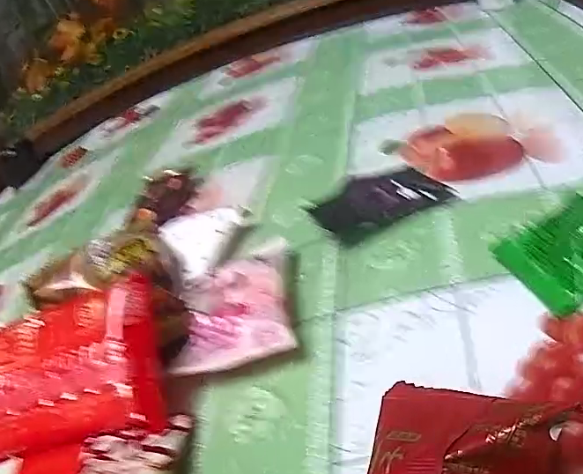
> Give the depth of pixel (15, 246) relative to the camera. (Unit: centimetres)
50.0 cm
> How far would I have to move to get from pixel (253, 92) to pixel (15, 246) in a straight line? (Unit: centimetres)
28.1 cm
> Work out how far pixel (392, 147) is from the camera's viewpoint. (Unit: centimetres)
31.8 cm
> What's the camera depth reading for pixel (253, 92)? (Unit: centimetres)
55.7 cm
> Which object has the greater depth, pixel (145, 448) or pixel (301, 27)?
pixel (301, 27)
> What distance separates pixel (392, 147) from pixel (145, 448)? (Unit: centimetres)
22.0 cm
